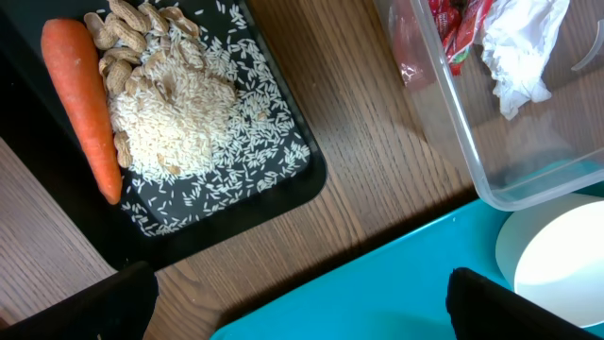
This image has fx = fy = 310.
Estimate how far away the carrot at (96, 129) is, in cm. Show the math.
Actual size ≈ 12.8 cm
Opposite edges: (57, 19), (120, 194)
Size in the image = √((120 - 57)² + (194 - 19)²) = 186 px
Distance from the camera = focal length × actual size / size in the image = 310 × 12.8 / 186 = 21.3 cm
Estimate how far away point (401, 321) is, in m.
0.314
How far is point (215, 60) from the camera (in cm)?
22.5
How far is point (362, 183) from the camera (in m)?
0.267
